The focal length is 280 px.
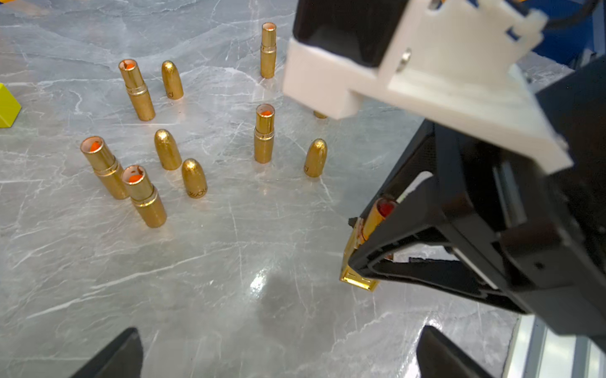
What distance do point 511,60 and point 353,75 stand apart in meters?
0.048

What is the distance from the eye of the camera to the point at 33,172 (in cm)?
24.1

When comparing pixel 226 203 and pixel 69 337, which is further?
pixel 226 203

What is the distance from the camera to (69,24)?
0.362m

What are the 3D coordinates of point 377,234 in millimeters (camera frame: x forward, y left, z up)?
(145, -37, -21)

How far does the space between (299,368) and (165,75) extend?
0.290 m

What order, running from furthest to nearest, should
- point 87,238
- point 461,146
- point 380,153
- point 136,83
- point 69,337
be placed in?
1. point 380,153
2. point 136,83
3. point 87,238
4. point 69,337
5. point 461,146

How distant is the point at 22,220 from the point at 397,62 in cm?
29.8

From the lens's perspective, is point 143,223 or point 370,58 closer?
point 370,58

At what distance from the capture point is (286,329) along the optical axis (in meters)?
0.209

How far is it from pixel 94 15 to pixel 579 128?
1.738ft

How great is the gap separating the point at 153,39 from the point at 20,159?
0.708 feet

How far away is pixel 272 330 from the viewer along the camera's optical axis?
0.682 feet

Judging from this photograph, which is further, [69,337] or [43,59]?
[43,59]

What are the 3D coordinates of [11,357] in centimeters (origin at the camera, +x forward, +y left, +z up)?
(17.2, 19.0, -10.3)

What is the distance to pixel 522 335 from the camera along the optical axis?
23.6 cm

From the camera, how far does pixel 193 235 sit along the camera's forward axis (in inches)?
9.24

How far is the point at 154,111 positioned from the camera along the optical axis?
0.300 meters

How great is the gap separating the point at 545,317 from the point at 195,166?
0.721 feet

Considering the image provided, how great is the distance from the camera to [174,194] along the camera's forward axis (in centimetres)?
25.1

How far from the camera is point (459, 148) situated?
11.4 centimetres

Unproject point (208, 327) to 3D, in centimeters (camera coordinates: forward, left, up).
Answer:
(20.1, 6.9, -9.3)

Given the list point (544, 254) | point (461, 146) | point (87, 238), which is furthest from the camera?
point (87, 238)
